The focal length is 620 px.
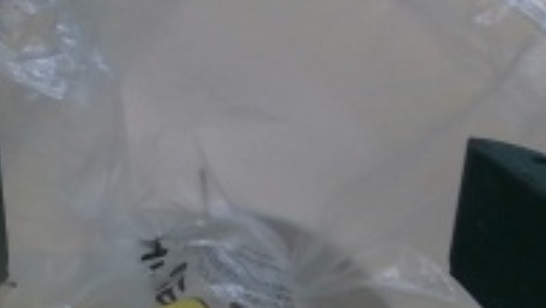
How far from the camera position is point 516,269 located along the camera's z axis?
94 mm

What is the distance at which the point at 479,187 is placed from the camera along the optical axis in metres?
0.100

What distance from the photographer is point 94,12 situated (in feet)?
0.479

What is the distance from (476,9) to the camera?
0.146m

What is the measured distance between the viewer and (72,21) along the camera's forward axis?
14.3 centimetres

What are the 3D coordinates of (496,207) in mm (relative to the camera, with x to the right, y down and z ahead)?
(32, 8, 97)

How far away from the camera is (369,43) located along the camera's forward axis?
164 millimetres

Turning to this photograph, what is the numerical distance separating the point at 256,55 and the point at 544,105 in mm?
74

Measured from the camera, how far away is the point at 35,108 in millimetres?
140

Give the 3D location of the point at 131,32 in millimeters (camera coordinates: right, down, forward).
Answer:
(-37, -32, 156)

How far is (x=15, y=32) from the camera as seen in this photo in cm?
13.5

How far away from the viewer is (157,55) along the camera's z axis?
0.543ft

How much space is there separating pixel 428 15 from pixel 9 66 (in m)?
0.098

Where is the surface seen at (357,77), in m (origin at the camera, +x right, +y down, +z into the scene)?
(0.022, -0.021, 0.175)
